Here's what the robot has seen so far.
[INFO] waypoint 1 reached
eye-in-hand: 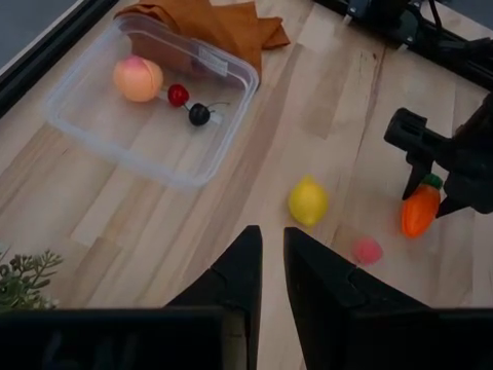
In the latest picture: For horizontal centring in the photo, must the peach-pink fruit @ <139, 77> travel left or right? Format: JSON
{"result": "right"}
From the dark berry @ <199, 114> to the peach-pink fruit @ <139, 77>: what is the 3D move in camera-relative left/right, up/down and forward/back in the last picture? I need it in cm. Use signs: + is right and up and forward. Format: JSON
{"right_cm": -6.1, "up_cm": 3.3, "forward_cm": -3.0}
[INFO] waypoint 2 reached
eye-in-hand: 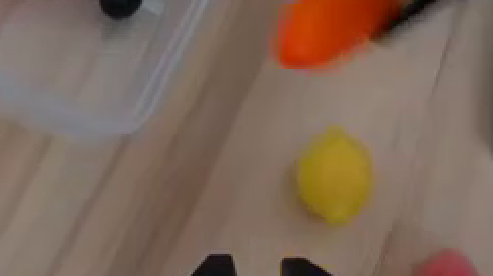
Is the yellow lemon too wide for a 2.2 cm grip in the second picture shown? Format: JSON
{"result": true}
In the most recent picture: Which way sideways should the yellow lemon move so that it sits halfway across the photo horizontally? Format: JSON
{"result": "left"}
